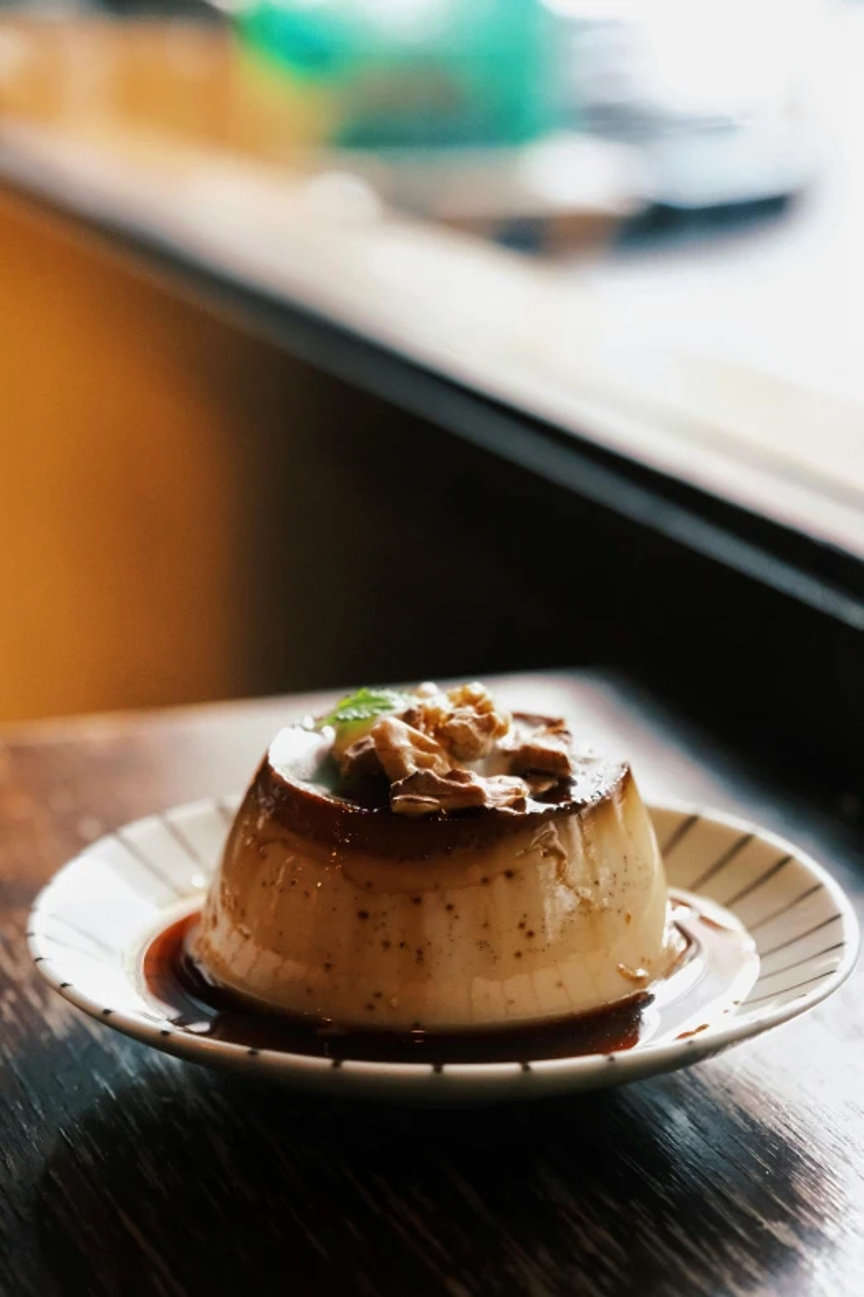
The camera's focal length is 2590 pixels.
> Camera distance of the dessert?
A. 464 mm
B. 243 mm
C. 127 mm
D. 67 mm
A.
> In this picture, how far from the camera is the white plate?
A. 172 mm
B. 304 mm
C. 537 mm
D. 949 mm
C.
> What's the 3D distance the dessert at (436, 872) to the spot at (782, 1109)?
A. 79 mm
B. 162 mm
A.
> Distance of the green mint leaf from the lens?
A. 229 mm
B. 499 mm
B.
> Estimate how far from the lens the spot at (259, 856) is.
A. 486 mm
B. 957 mm
A.
> Taking 860 mm as the threshold, is the walnut piece at (454, 793) beyond it from the camera?
A. Yes
B. No
B.
